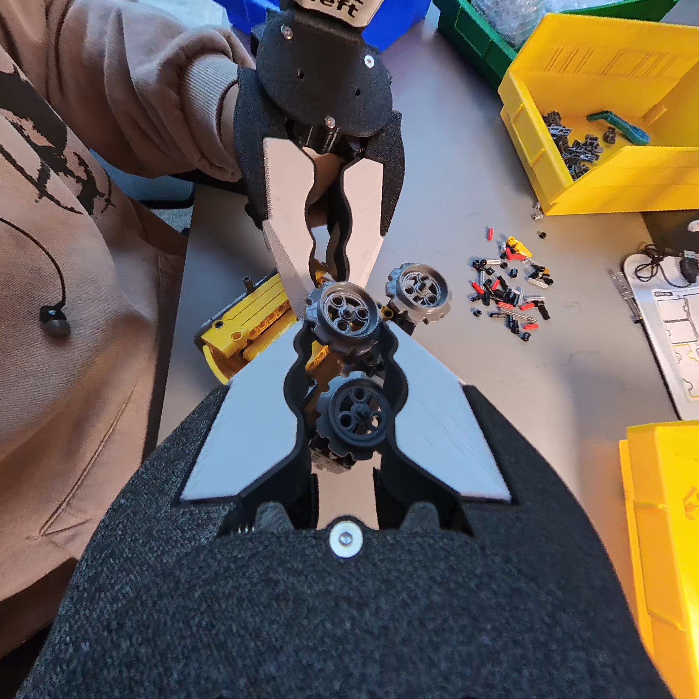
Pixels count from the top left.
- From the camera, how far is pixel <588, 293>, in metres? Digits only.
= 0.348
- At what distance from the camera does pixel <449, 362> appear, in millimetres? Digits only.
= 296
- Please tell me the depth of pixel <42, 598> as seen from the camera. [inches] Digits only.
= 9.1
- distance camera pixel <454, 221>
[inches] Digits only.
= 14.1
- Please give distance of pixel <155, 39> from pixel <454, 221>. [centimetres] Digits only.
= 31.0
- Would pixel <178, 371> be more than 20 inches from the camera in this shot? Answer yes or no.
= No
